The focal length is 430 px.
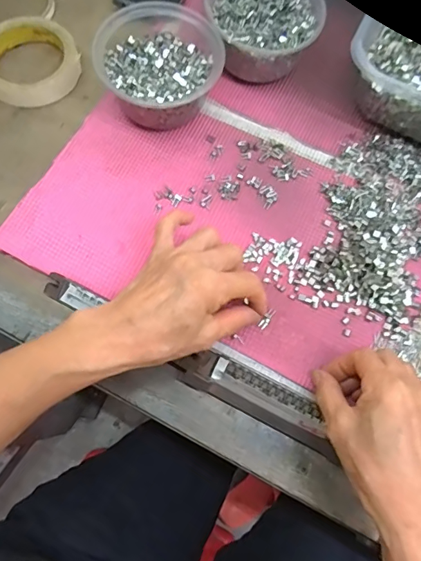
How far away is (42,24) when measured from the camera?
1.515 ft

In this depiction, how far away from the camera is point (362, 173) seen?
0.429 m

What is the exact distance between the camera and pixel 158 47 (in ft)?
1.393

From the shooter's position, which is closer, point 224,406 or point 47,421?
point 224,406

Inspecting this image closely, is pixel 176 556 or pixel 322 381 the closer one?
pixel 322 381

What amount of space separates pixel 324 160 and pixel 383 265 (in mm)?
124

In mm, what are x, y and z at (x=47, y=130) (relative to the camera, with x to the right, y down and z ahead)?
(-163, -150, 433)

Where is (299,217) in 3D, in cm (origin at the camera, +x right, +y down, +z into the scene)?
(8.4, -6.0, 40.9)

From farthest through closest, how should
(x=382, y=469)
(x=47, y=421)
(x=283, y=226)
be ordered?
(x=47, y=421)
(x=283, y=226)
(x=382, y=469)

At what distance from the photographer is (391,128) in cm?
43.6

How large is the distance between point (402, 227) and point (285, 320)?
146 mm

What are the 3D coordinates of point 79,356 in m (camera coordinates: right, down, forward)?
(-0.086, 0.050, 0.284)

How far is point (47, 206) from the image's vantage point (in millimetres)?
396

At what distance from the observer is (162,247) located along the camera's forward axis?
33.3 cm

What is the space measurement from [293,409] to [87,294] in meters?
0.194

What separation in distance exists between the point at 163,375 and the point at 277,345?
10.0 cm

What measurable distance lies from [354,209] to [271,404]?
19.9 centimetres

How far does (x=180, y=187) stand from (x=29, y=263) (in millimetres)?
153

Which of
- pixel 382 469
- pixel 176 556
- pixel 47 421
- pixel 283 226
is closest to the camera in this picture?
pixel 382 469

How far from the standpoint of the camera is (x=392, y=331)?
375mm

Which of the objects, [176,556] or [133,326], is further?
[176,556]

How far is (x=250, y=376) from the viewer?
0.345 metres

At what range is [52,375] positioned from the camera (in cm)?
28.1
